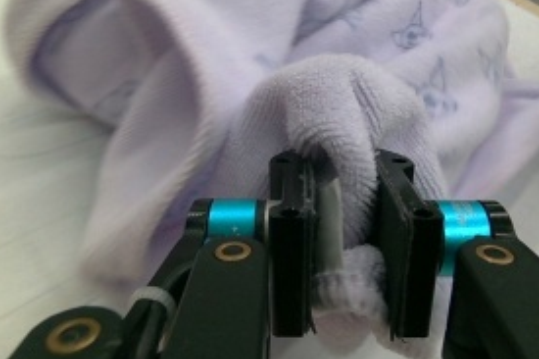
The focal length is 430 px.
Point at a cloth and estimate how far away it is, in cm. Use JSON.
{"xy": [198, 73], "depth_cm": 10.3}
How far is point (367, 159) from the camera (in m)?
0.090
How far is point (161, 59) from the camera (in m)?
0.117
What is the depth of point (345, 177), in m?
0.091
